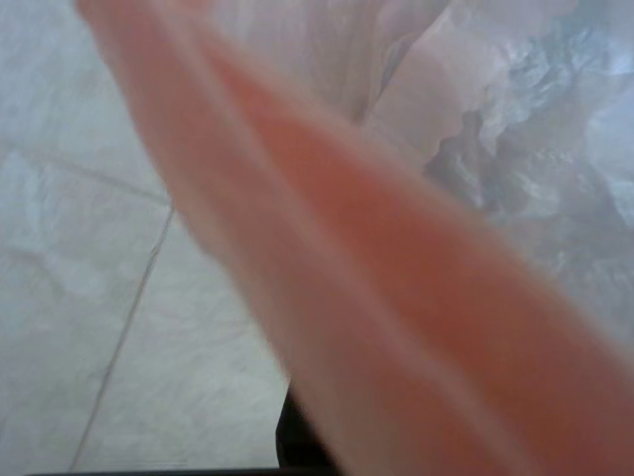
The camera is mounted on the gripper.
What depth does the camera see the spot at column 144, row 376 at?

41.5 cm.

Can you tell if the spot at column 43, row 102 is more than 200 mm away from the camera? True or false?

True.

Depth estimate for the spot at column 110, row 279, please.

37.1 cm.

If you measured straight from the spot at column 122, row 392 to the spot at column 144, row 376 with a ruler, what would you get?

2.7 cm.

